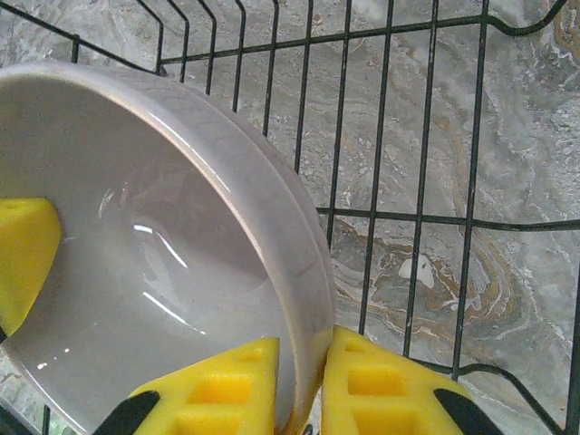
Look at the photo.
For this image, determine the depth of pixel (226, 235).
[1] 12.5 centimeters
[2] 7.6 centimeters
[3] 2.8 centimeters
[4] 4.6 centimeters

1

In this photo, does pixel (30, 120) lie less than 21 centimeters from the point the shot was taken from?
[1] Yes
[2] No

1

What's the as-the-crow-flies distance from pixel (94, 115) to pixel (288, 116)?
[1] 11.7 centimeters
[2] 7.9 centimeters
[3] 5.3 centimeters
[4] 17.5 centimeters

4

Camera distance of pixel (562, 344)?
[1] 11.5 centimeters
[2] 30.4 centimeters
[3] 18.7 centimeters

3

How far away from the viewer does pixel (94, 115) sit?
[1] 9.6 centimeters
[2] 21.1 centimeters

1

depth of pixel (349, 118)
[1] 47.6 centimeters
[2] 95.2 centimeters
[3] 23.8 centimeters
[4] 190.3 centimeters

3

